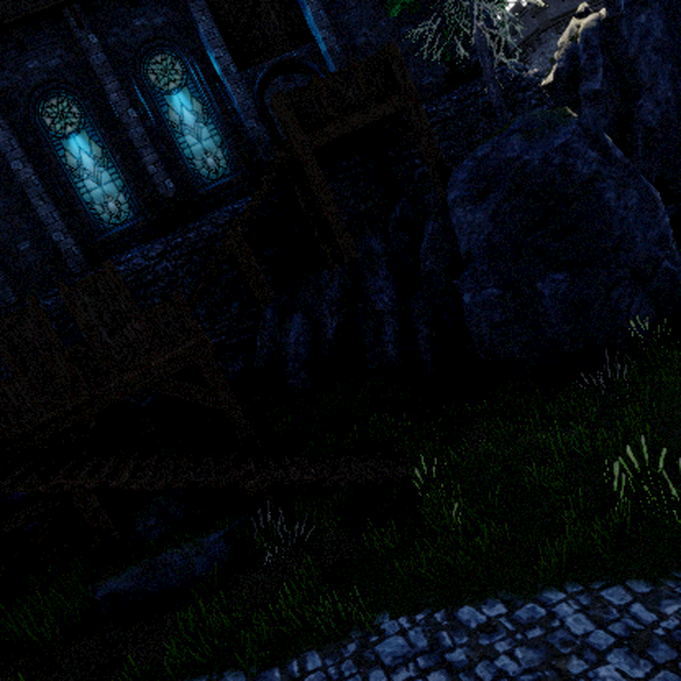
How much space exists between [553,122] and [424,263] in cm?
436

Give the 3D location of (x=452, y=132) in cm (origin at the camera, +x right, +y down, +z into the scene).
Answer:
(332, -618, 1660)

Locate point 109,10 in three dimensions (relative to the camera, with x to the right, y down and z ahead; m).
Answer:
(-6.12, -8.59, 14.45)

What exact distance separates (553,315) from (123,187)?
1185 centimetres

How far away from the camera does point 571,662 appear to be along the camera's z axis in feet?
18.3

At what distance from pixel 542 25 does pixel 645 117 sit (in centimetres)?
3803

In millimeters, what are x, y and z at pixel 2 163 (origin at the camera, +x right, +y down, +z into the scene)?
(-8802, -4540, 13793)

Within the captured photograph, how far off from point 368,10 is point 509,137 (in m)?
6.97

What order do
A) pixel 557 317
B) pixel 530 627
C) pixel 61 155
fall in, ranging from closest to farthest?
pixel 530 627, pixel 557 317, pixel 61 155

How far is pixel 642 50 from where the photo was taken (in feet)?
51.3

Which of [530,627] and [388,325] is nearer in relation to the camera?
[530,627]

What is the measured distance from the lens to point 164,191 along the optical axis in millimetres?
14465

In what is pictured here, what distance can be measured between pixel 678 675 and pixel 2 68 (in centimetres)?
1804

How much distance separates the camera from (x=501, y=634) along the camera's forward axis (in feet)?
20.4

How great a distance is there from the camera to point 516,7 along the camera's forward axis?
161 feet

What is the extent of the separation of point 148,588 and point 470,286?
1017 cm

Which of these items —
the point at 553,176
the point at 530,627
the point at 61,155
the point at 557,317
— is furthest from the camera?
the point at 61,155

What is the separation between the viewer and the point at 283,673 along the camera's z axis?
647 centimetres

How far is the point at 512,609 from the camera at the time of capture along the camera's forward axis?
21.6 ft

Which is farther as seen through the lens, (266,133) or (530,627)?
(266,133)

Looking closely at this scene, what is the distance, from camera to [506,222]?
12.9 m

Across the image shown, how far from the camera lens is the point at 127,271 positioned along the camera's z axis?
46.1ft

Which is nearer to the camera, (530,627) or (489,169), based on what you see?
(530,627)
